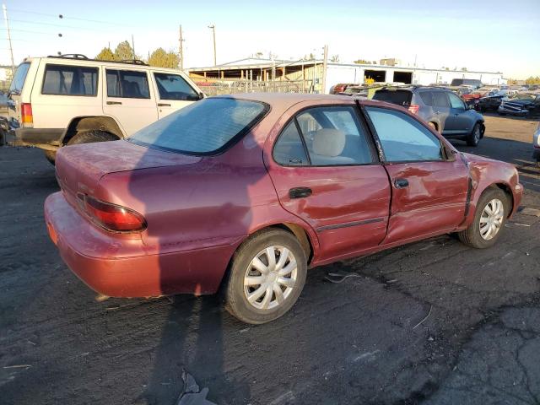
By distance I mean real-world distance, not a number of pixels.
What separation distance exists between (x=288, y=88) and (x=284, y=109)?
18871 millimetres

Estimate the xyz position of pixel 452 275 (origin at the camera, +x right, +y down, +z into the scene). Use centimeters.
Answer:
(171, 68, 407)

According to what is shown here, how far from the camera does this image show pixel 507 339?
3039 mm

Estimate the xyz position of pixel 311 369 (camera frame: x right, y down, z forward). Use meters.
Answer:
(0.26, 1.02, 2.67)

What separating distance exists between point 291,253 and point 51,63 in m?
5.84

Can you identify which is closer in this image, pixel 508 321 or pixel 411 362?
pixel 411 362

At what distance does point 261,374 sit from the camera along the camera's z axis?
262cm

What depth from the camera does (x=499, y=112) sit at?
2934 centimetres

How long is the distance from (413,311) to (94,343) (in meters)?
2.34

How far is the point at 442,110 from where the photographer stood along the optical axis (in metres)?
13.1

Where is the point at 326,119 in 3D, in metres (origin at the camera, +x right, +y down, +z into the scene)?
(0.46, -0.67, 3.50)

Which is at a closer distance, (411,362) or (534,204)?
(411,362)

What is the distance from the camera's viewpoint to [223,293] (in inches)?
117

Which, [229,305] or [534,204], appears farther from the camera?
[534,204]

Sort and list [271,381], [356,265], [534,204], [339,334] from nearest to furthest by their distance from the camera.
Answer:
[271,381]
[339,334]
[356,265]
[534,204]

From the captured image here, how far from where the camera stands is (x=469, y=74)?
62062 millimetres

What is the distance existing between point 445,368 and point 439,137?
230 centimetres

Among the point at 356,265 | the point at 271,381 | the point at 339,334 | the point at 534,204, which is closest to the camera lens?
the point at 271,381

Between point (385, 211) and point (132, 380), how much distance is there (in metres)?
2.29

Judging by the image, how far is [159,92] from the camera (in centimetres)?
811

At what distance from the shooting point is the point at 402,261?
4.36 meters

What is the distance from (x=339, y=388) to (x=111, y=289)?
147 centimetres

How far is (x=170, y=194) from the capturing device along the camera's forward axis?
2607mm
